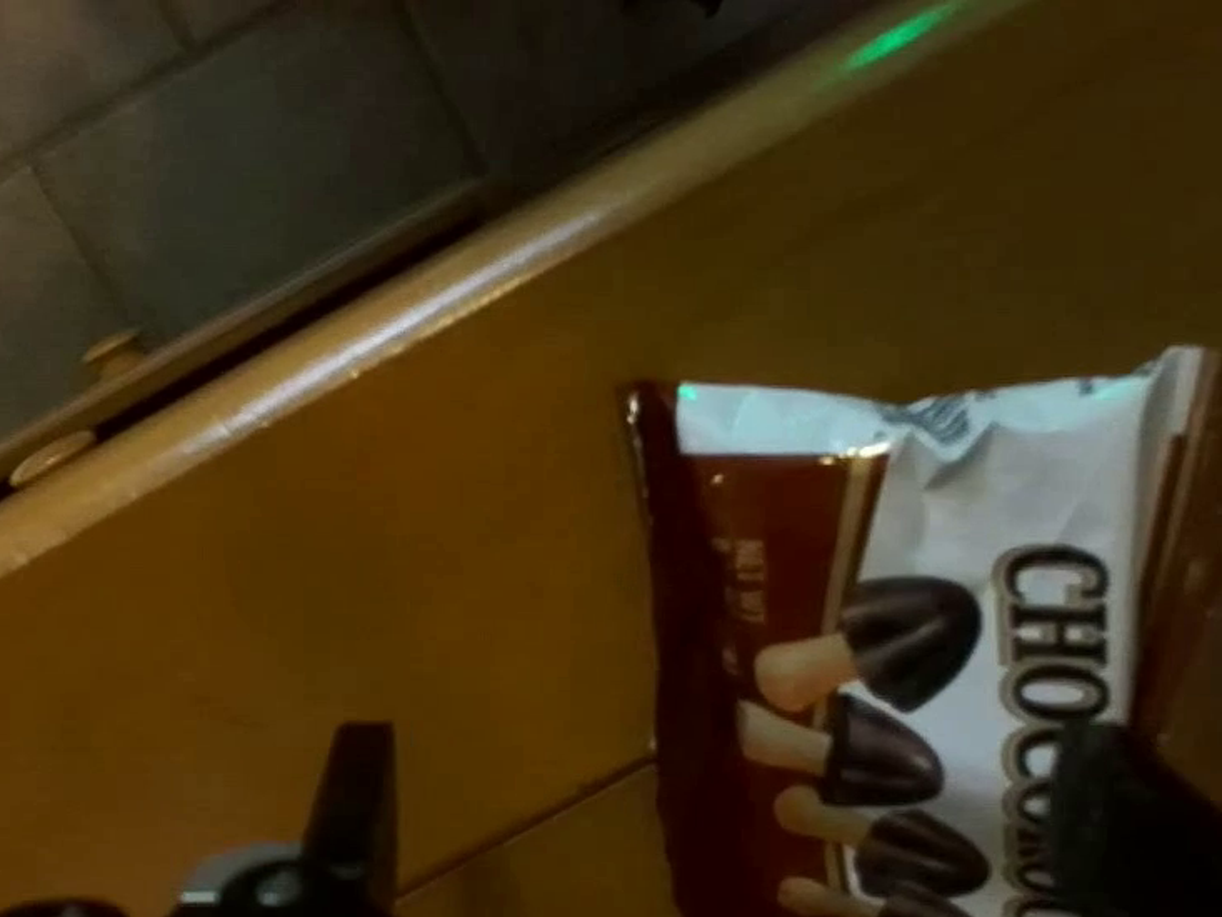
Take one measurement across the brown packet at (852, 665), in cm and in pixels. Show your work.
True size: about 7.4 cm
Edge pixels: (658, 678), (1192, 643)
Size in the image = sqrt((1192 - 658)^2 + (678 - 643)^2) = 535 px
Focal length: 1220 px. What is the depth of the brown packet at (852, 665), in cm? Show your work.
Depth = focal length * true size / size in the image = 1220 * 7.4 / 535 = 16.9 cm
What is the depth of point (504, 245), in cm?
18.5
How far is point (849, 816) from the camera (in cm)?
18.8
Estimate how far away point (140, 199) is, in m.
1.004
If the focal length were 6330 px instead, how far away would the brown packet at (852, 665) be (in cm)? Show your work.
Depth = focal length * true size / size in the image = 6330 * 7.4 / 535 = 87.6 cm
